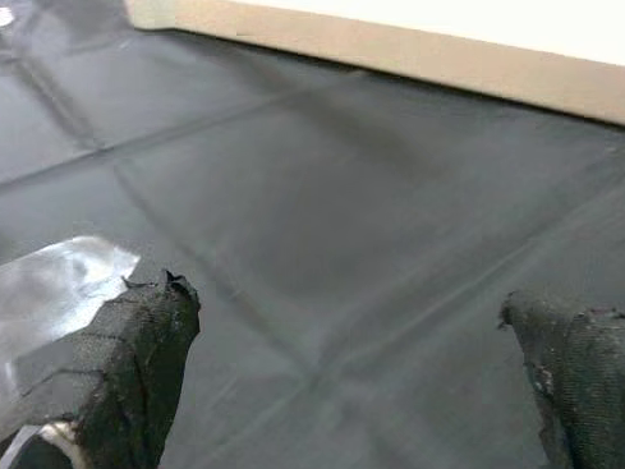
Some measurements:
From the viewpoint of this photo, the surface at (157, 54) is 42.0 cm away.
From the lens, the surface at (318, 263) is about 20.8 cm away.
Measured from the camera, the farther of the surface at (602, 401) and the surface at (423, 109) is the surface at (423, 109).
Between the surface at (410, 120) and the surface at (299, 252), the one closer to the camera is the surface at (299, 252).
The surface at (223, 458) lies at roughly 14.4 cm from the camera.
